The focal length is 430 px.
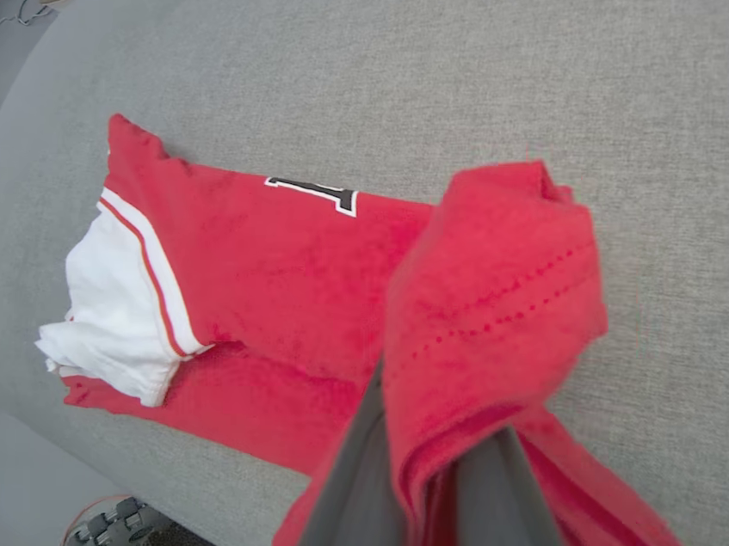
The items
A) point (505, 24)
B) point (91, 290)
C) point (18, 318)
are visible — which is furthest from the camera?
point (18, 318)

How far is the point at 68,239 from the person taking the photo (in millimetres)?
371

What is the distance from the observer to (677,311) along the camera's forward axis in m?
0.142

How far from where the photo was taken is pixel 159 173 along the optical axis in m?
0.281

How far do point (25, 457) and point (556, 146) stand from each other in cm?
137.0

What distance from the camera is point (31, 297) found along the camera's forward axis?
0.390 m

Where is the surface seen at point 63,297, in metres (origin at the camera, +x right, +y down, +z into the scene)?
(-0.239, 0.020, 0.359)

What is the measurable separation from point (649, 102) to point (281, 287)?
0.189 metres

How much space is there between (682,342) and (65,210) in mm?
449

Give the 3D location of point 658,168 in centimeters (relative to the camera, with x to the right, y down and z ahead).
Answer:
(11.8, -4.2, 15.7)

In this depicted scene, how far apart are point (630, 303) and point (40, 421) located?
1.430ft

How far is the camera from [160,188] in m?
0.278

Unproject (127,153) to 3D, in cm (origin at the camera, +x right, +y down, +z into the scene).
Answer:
(-15.5, -7.9, 29.6)

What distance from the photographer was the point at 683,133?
0.509ft

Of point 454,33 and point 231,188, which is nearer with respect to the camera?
point 454,33

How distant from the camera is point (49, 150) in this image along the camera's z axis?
1.427 ft

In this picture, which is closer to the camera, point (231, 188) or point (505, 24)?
point (505, 24)

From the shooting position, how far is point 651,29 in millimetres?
173

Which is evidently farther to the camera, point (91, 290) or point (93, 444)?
point (93, 444)

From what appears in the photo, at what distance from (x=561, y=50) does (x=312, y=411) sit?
21.1cm

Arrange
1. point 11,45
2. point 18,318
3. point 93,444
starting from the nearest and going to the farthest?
point 93,444 → point 18,318 → point 11,45

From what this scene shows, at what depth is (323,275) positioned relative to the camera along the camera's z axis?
21.2 centimetres

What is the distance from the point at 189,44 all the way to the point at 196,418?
0.291m
